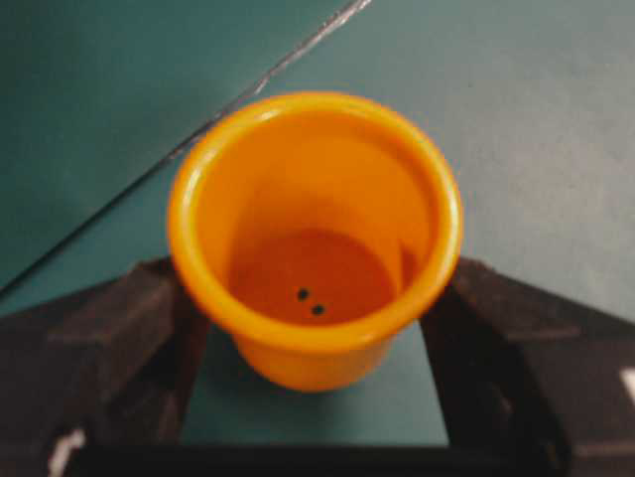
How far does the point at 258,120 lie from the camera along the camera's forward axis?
127 millimetres

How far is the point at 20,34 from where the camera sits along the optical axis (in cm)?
21.4

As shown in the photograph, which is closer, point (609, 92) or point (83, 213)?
point (83, 213)

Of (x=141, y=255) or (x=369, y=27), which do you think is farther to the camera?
(x=369, y=27)

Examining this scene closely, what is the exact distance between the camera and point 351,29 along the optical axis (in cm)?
22.8

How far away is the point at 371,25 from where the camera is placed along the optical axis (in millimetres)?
230

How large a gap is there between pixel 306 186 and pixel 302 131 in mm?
21

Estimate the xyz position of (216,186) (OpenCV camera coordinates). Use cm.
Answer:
(-1.8, -1.0, 13.0)

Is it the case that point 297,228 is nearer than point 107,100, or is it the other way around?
point 297,228

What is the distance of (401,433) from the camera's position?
0.16 metres

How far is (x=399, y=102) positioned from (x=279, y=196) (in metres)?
0.08

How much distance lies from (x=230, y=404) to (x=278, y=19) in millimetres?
134

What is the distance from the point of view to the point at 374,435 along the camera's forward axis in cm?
16.2

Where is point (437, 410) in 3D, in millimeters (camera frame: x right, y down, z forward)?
(34, 46, 165)

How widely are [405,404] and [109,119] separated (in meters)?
0.12

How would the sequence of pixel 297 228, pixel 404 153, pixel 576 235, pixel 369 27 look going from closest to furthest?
pixel 404 153
pixel 297 228
pixel 576 235
pixel 369 27

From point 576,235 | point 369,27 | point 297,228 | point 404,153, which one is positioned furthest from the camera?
point 369,27

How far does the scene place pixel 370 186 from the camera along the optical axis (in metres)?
0.14

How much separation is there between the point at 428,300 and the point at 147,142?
0.12 m

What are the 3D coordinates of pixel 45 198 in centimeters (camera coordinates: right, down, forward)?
(-7.7, -1.1, 18.6)

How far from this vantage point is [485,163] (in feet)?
0.67

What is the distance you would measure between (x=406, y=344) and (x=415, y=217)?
5.2 centimetres

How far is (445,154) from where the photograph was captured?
204 mm
